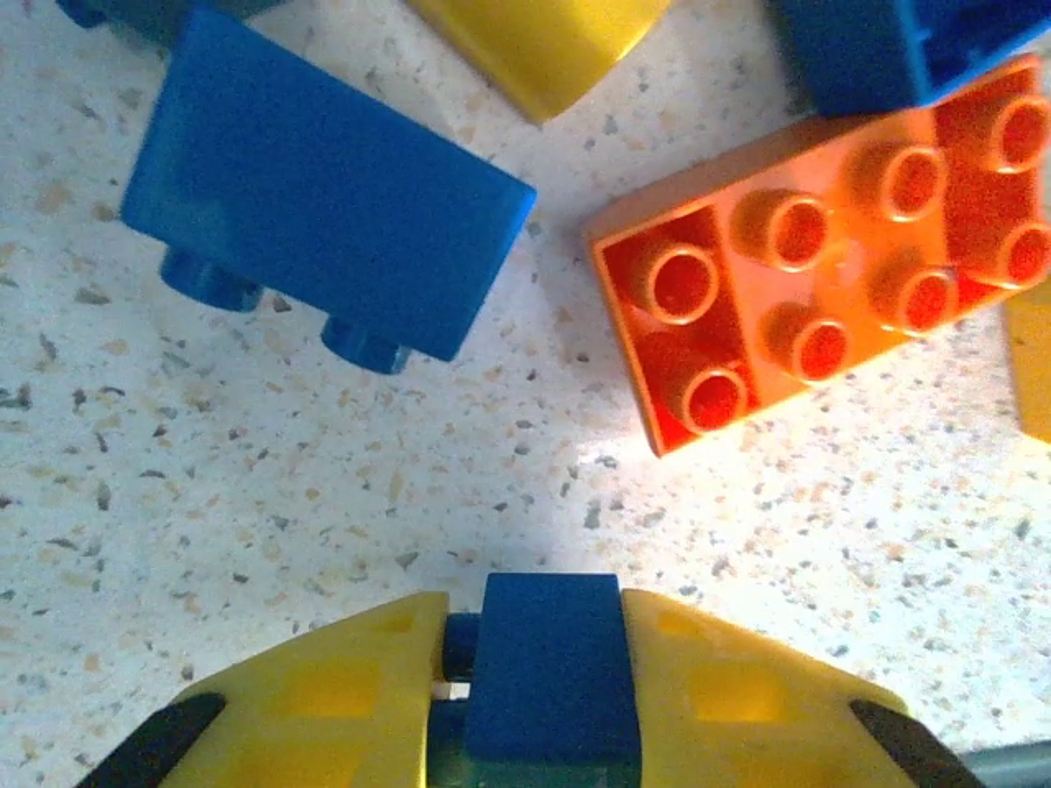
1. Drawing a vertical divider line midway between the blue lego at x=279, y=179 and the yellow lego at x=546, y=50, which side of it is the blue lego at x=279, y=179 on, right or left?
Left.
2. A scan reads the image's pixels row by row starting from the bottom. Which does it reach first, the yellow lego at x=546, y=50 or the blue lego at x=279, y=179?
The blue lego.
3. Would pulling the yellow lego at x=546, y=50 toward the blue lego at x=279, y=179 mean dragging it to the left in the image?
Yes.
